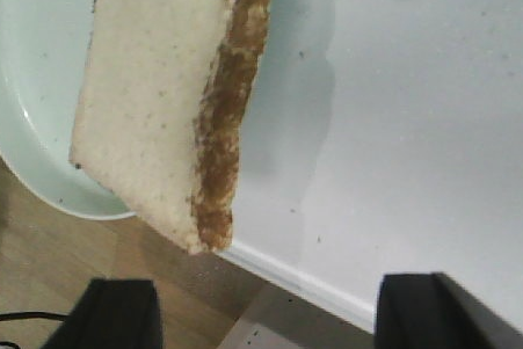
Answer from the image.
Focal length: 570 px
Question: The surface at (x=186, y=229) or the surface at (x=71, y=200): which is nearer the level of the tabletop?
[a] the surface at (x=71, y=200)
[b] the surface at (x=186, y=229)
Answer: a

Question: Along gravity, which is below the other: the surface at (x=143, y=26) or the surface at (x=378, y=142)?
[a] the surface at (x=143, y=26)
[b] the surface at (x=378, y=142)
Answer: b

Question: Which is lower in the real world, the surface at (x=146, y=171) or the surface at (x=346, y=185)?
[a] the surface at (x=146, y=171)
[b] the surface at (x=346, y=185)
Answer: b

